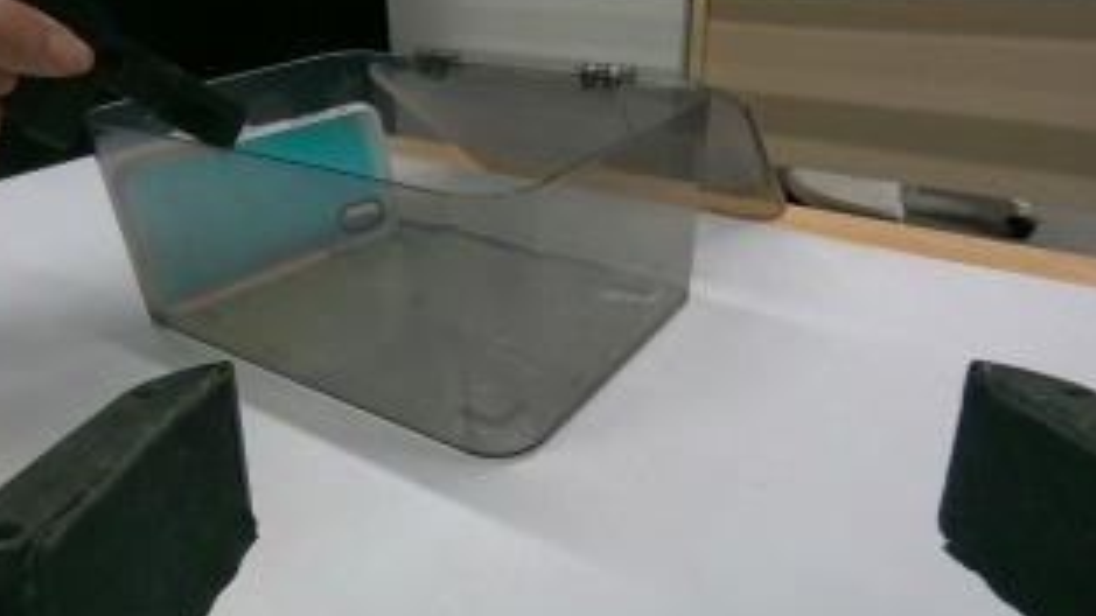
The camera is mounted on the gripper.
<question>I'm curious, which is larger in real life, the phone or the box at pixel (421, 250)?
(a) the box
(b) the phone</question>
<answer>a</answer>
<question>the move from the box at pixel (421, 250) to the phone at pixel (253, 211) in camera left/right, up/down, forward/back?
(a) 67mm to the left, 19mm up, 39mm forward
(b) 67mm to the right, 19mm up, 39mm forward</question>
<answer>a</answer>
